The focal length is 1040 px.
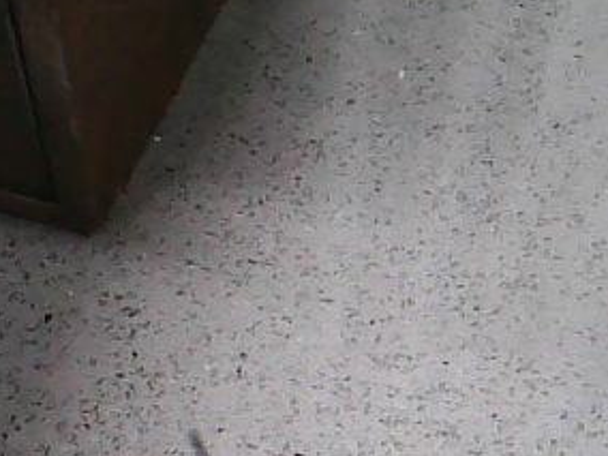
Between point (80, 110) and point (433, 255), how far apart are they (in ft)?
0.40

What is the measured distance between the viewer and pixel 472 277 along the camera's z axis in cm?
33.8

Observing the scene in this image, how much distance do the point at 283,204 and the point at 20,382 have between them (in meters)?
0.10

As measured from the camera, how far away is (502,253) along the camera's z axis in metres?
0.34

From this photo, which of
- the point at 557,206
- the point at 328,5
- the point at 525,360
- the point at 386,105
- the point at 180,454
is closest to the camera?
the point at 180,454

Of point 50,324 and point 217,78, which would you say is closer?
point 50,324

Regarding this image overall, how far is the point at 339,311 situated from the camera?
32.9 cm

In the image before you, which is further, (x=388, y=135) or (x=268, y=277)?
(x=388, y=135)

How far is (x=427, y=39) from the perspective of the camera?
0.41 meters

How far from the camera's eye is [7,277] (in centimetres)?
33.3

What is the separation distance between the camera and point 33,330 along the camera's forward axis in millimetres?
321

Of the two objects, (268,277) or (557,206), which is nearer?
(268,277)

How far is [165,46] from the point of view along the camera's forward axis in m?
0.36

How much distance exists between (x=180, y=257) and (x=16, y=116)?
0.231 feet

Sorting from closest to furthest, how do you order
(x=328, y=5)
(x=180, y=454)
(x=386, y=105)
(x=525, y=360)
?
(x=180, y=454) < (x=525, y=360) < (x=386, y=105) < (x=328, y=5)

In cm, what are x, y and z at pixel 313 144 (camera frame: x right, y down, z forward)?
(0.3, -2.9, 37.2)

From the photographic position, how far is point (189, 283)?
334mm

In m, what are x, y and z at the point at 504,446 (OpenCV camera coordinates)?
(0.057, 0.062, 0.302)

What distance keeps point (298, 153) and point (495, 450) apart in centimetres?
12.6

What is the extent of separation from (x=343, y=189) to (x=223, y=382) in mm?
85

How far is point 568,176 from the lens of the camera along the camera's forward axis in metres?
0.37

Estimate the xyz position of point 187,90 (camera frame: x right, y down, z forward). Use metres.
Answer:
(-0.043, -0.051, 0.386)

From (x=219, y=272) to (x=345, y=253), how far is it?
4.2 cm
